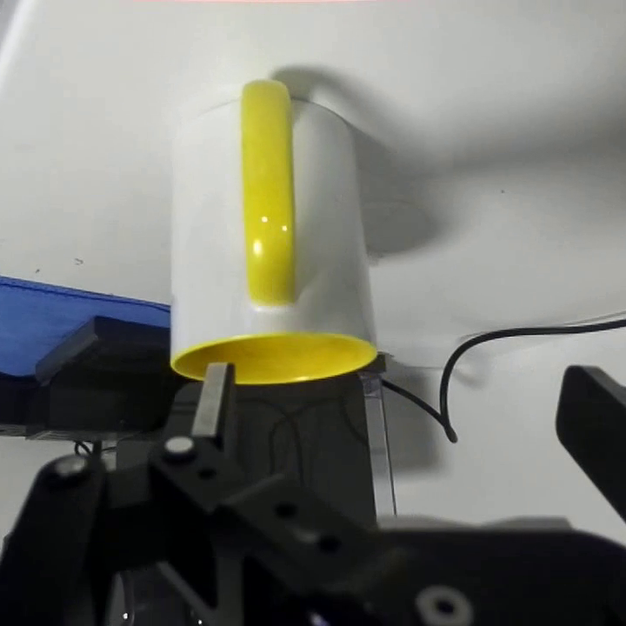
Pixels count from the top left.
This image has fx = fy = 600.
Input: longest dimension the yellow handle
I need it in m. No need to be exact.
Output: 0.07 meters.
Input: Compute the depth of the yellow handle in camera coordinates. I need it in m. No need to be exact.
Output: 0.19 meters.
